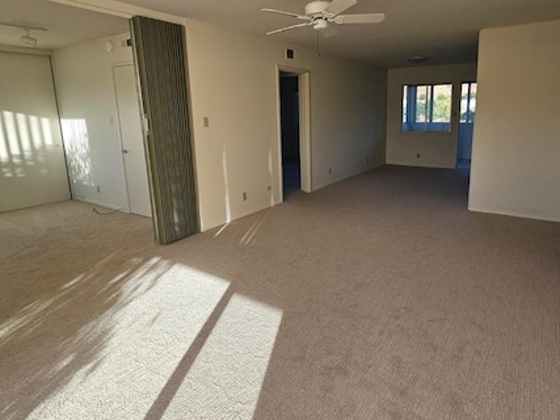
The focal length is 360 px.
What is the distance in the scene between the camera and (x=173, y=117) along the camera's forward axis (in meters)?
4.04

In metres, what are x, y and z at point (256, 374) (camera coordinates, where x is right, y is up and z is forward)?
(-0.12, -0.91, 2.11)

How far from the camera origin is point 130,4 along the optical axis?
3486 mm

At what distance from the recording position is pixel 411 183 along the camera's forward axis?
670cm

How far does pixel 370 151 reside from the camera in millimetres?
8092

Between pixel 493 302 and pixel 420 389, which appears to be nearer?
pixel 420 389

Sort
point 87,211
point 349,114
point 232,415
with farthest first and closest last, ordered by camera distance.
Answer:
1. point 349,114
2. point 87,211
3. point 232,415

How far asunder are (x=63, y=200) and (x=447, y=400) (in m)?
6.53

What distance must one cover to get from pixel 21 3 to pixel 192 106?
5.61ft

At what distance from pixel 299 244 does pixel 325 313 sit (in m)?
1.38

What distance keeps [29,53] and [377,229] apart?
5.81 metres

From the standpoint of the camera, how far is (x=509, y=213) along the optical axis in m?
4.61

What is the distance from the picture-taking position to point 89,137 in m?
5.76

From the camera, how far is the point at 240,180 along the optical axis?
4986 mm

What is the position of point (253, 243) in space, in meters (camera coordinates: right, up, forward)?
(-0.27, -0.36, 4.08)

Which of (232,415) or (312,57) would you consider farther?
(312,57)

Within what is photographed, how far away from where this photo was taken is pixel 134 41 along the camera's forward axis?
365cm

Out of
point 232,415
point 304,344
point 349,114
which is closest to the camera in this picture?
point 232,415

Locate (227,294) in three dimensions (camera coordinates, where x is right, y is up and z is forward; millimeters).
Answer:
(-400, -666, 3012)

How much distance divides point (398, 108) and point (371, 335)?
7.24m

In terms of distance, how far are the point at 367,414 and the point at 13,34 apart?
5820 millimetres

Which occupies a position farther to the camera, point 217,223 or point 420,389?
point 217,223

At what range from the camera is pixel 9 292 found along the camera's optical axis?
3.25 metres
